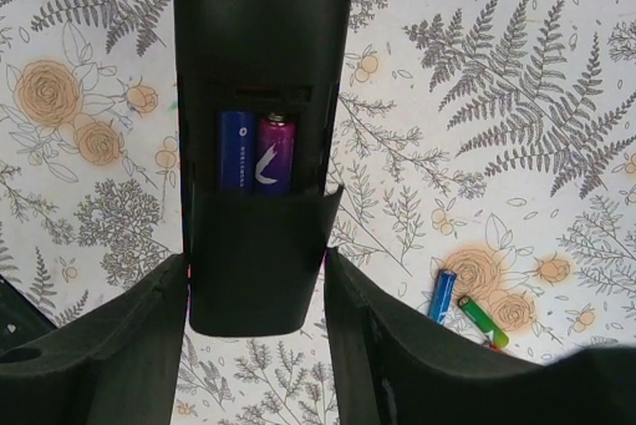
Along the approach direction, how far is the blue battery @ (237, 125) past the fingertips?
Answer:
0.8cm.
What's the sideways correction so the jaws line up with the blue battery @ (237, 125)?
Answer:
Left by 0.4cm.
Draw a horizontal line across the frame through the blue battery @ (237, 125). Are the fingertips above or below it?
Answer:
Below.
